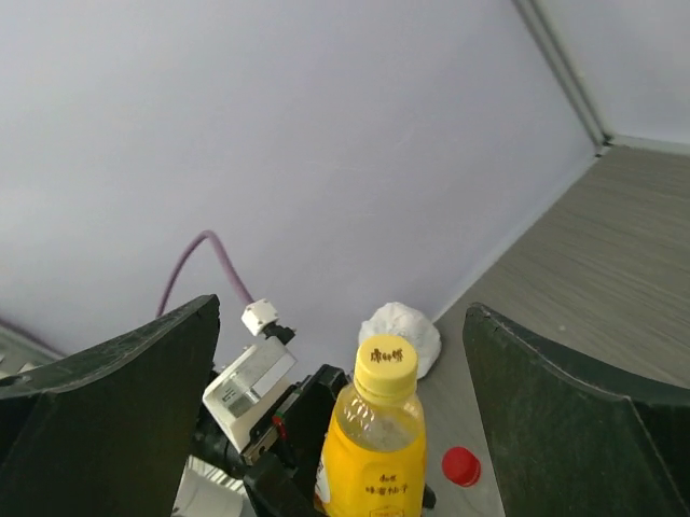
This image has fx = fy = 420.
The offset in depth of the surface at (646, 289) relative to the surface at (298, 467) is 32 cm.
In this image, the depth of the surface at (221, 447) is roughly 31 cm.
The estimated depth of the surface at (289, 164) from the camera is 74 cm.
The surface at (129, 239) appears at a camera distance of 72 cm.
The distance between the lens and the surface at (55, 467) is 7 cm.
